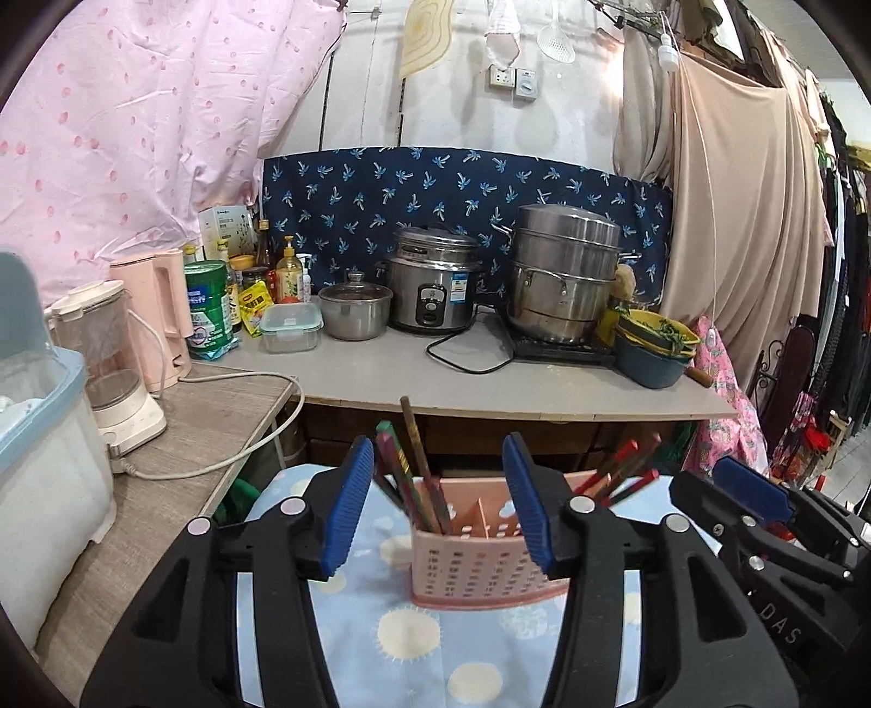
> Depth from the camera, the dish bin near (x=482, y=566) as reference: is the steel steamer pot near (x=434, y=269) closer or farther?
farther
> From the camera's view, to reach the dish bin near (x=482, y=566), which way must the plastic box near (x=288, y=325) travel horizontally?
right
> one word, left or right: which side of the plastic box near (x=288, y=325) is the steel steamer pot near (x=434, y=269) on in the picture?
right
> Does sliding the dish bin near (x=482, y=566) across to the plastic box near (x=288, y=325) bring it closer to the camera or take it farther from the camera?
farther
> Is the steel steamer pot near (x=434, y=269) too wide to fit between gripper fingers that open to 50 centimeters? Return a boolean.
false
